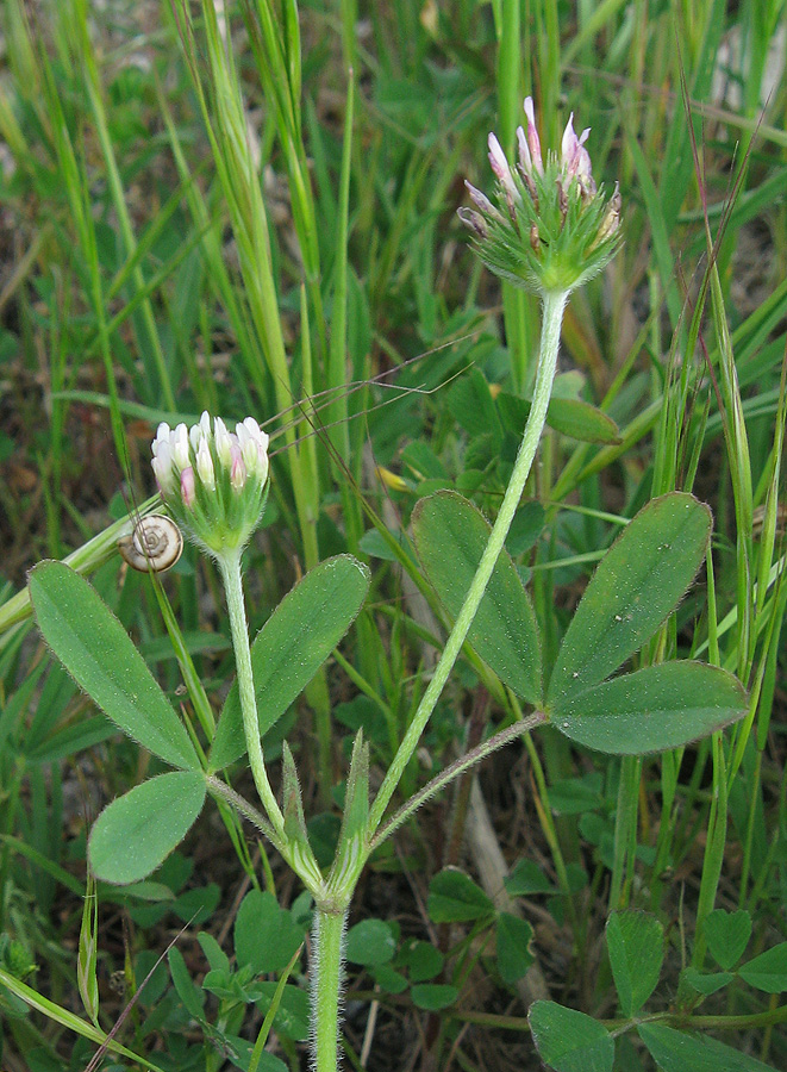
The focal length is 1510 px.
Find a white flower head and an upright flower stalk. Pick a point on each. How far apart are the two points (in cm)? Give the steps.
White flower head: pixel (213, 480), depth: about 15.1 cm
Upright flower stalk: pixel (548, 263), depth: about 15.8 cm
Gap in the image plane: about 4.1 cm
Depth gap = 15.8 - 15.1 = 0.7 cm
Total distance = sqrt(gap in the image plane^2 + depth gap^2) = sqrt(4.1^2 + 0.7^2) = 4.2 cm
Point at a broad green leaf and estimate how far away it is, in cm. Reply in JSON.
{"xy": [503, 594], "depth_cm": 16.3}
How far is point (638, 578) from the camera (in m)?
0.159
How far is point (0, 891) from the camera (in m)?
0.195
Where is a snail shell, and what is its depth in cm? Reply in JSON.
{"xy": [152, 544], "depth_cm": 16.9}
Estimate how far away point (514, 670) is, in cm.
16.1
